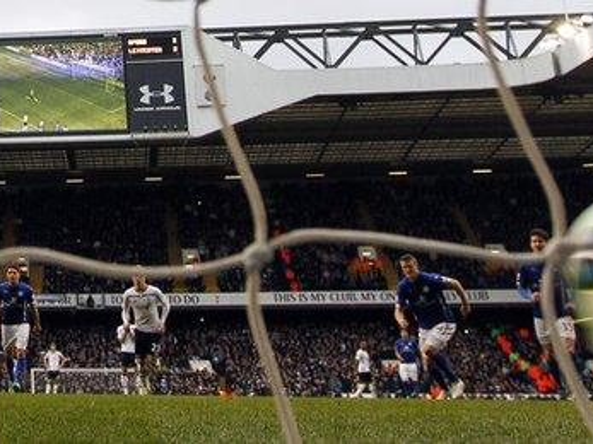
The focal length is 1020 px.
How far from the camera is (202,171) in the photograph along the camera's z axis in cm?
2548

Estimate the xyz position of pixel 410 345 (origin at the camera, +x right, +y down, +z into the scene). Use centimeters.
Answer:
(152, 165, 1362)

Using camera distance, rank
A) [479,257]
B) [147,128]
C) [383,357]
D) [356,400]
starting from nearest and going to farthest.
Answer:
1. [479,257]
2. [356,400]
3. [147,128]
4. [383,357]

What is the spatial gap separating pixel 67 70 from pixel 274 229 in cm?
767

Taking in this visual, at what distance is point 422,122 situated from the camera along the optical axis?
22.1 metres

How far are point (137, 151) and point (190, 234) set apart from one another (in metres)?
3.50

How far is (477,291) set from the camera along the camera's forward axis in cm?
2332

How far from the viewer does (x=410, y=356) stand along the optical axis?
45.0ft

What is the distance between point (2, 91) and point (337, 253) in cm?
923

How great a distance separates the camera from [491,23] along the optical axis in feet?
74.4

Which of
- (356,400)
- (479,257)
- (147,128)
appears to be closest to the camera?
(479,257)

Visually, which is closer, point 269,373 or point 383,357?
point 269,373

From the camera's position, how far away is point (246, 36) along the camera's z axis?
71.7ft

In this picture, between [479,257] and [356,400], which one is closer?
[479,257]

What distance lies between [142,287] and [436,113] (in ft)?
40.9

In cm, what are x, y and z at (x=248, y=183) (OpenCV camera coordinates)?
(-12, -9, 247)

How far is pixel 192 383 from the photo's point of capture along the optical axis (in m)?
21.0

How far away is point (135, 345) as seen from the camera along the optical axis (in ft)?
37.4

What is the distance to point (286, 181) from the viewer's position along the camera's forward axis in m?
26.8

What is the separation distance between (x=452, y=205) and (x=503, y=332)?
3954 mm

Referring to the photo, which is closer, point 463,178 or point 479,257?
point 479,257

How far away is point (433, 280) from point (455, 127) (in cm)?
1444

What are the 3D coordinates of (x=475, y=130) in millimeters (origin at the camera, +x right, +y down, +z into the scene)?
(3985, -2031, 22768)
